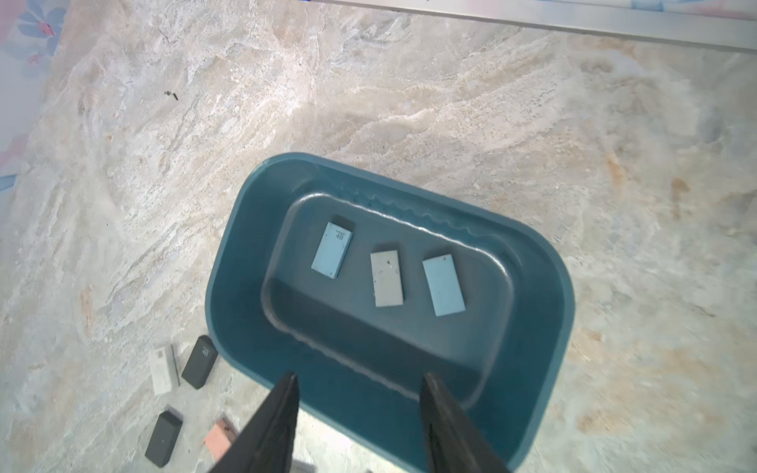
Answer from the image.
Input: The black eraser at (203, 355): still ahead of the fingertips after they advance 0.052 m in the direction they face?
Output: yes
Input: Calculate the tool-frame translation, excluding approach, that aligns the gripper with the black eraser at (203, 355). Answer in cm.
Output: left by 16.4 cm, then down by 13.7 cm
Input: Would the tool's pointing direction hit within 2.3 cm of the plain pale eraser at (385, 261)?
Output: no
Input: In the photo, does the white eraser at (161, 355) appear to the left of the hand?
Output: yes
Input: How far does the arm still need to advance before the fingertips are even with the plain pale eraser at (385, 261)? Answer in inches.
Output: roughly 5.5 in
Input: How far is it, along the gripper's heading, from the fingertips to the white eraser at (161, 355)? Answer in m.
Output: roughly 0.139 m
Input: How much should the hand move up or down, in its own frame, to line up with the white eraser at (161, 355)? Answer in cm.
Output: down by 14.8 cm
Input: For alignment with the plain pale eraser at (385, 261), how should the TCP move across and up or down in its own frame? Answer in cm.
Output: right by 1.8 cm, then down by 3.6 cm
